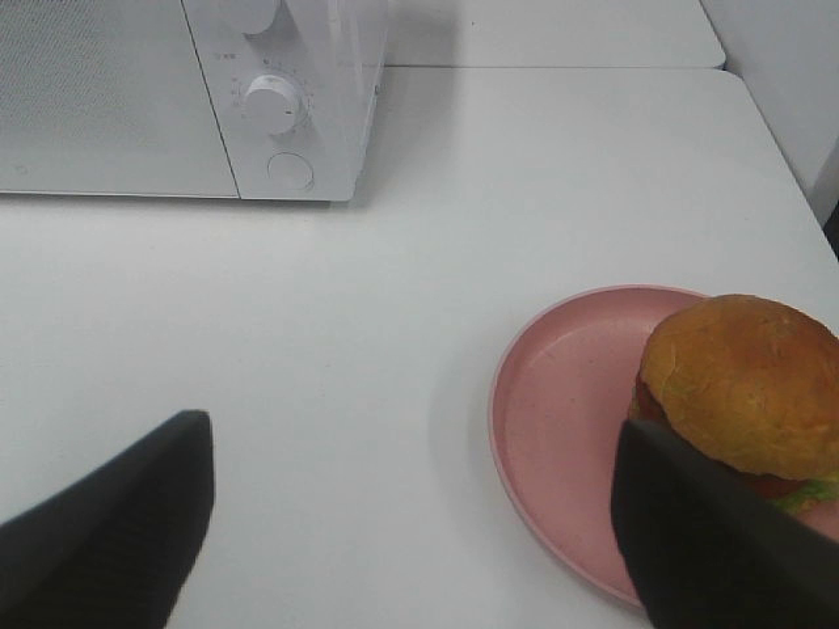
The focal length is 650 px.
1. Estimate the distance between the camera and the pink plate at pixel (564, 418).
The camera depth at the pink plate at pixel (564, 418) is 38.8 centimetres.
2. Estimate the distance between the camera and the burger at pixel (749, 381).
The camera depth at the burger at pixel (749, 381) is 28.0 centimetres.
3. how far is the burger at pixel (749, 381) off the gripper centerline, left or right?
Laterally, the burger at pixel (749, 381) lies away from the gripper tips by 14.2 centimetres to the right.
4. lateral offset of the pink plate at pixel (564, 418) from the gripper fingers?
Seen from the wrist camera, the pink plate at pixel (564, 418) is offset from the fingertips by 9.0 centimetres to the right.
